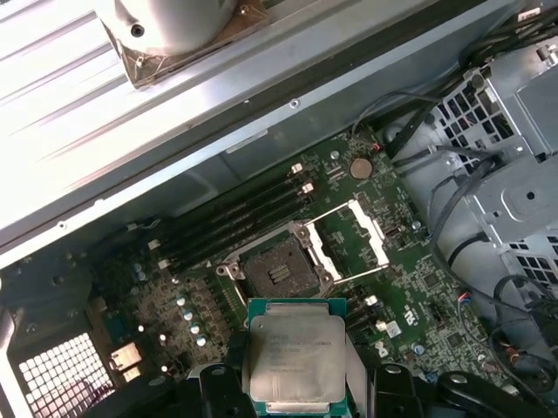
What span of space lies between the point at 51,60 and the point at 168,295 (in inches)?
11.21

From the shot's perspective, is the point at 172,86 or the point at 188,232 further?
the point at 172,86

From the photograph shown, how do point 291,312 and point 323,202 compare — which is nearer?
point 291,312

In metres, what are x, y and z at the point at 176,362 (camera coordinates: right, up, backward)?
(-0.092, -0.137, -0.315)

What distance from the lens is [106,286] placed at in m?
0.324

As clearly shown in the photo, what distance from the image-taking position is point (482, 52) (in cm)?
26.5

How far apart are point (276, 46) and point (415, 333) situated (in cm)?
31.6

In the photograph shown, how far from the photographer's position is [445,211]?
0.892 feet

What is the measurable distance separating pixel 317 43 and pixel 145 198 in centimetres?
24.4

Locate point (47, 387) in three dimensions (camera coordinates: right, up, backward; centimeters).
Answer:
(-15.1, -11.5, -22.5)

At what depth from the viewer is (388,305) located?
31.9 centimetres

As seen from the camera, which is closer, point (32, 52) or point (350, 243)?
point (350, 243)

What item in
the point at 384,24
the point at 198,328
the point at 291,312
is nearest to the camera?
the point at 291,312

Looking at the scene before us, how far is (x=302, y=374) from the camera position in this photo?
153 mm

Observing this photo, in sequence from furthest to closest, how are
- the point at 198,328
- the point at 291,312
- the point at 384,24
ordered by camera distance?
the point at 384,24 > the point at 198,328 > the point at 291,312

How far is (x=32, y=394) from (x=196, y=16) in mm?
325

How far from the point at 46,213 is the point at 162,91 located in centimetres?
22.3

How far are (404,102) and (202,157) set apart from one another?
24.5cm

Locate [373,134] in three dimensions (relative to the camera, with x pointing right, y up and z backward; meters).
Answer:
(0.092, 0.075, -0.330)

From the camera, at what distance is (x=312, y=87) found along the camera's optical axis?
182mm

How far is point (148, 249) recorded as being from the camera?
1.073ft

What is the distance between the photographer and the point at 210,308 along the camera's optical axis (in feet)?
1.038

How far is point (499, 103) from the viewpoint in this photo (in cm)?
25.2
